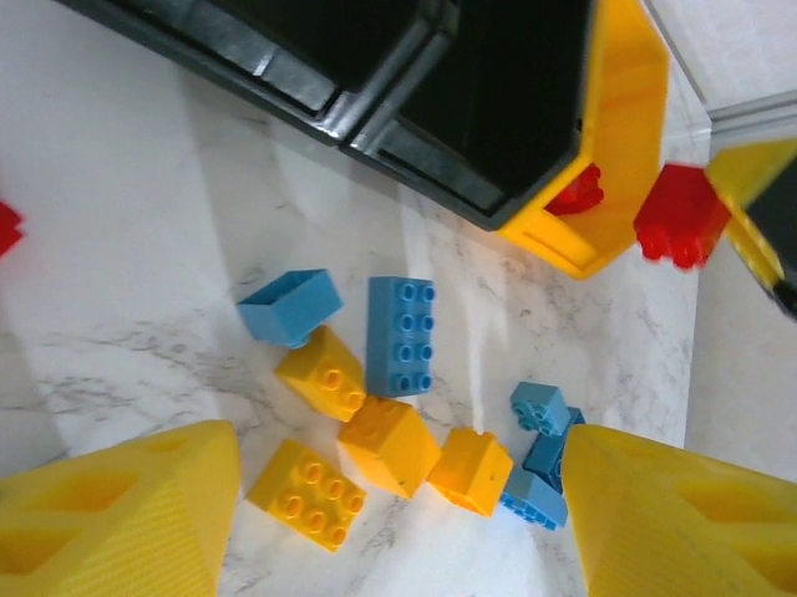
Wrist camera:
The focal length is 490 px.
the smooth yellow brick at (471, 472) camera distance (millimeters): 285
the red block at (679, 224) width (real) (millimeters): 38
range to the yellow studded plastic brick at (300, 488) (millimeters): 216
